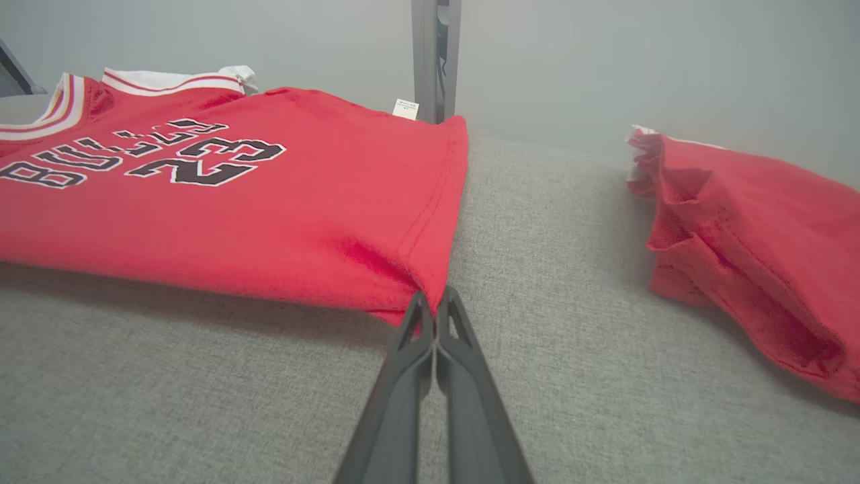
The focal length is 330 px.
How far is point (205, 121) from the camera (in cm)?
28.9
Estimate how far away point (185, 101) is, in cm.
31.9
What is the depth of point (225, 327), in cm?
15.0
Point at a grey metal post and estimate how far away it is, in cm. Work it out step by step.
Pixel: (429, 60)
Opposite edges: (413, 61), (457, 61)
Size in pixels = 457 - 413 = 44 px
Real size ≈ 6.7 cm
Distance from the camera = focal length · real size / size in pixels = 330 · 6.7 / 44 = 50.2 cm
